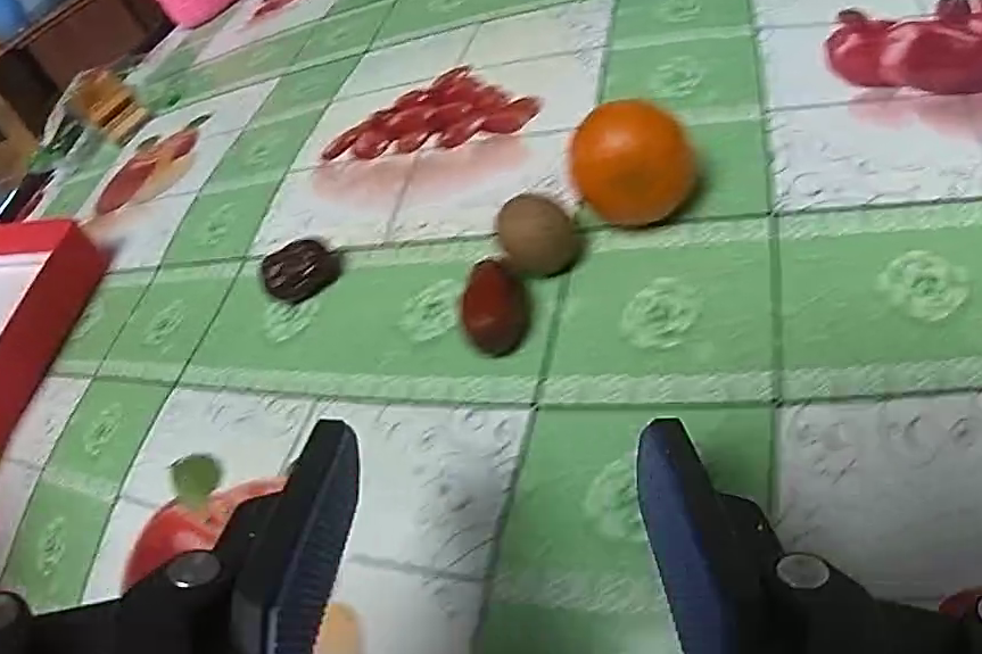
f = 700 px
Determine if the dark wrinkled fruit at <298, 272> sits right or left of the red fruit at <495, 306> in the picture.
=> left
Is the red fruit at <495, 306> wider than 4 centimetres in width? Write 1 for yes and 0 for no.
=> 0
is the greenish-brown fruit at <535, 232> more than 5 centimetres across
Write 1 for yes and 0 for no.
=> 0
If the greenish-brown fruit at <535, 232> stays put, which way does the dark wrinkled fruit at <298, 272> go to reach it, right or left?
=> right
